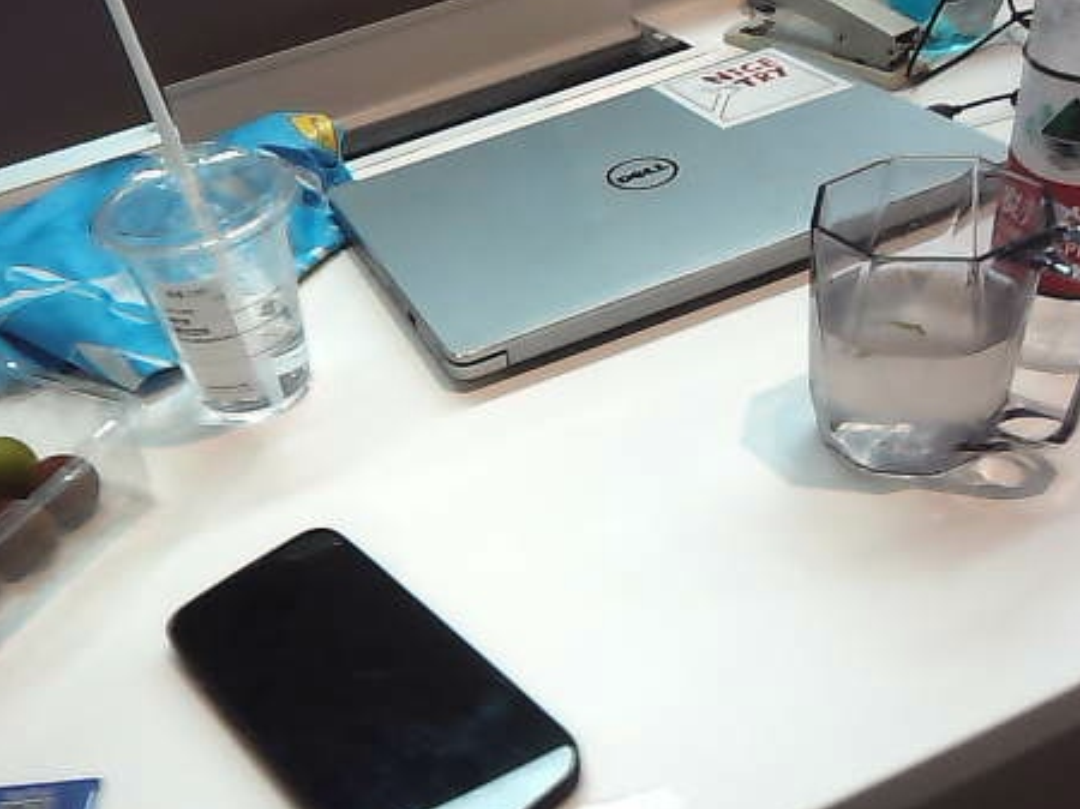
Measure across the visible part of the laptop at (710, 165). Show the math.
Real size ~ 32.5 cm
Opposite edges: (384, 289), (894, 96)
Apparent size = sqrt((894 - 384)**2 + (289 - 96)**2) = 545 px
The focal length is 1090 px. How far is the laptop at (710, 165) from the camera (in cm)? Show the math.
Distance from the camera = focal length * real size / apparent size = 1090 * 32.5 / 545 = 65.0 cm
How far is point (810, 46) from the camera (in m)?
0.750
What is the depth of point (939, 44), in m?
0.718
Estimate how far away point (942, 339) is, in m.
0.384
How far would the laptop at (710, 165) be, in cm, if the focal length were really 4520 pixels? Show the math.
Distance from the camera = focal length * real size / apparent size = 4520 * 32.5 / 545 = 269.5 cm
